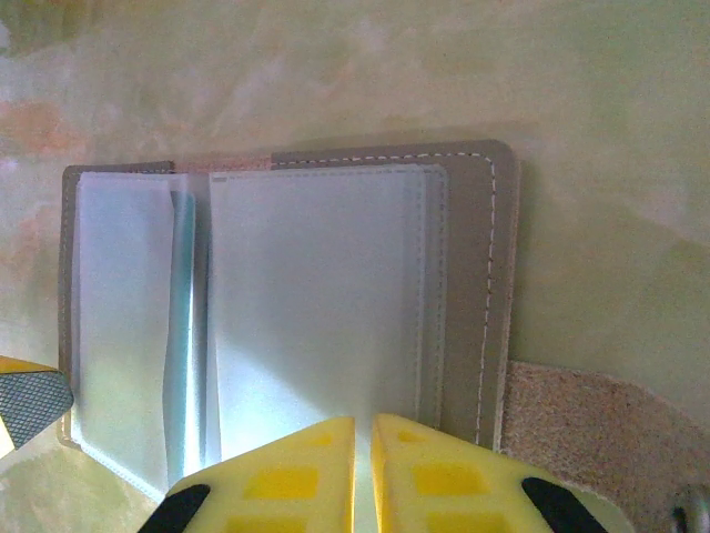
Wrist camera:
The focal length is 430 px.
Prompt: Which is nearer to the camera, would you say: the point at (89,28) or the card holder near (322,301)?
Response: The card holder near (322,301) is nearer the lens.

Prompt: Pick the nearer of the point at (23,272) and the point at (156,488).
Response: Should be the point at (156,488).

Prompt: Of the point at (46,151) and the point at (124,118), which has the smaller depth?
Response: The point at (124,118), by the look of it.

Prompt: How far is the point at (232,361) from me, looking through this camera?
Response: The point at (232,361) sits about 0.109 metres away.

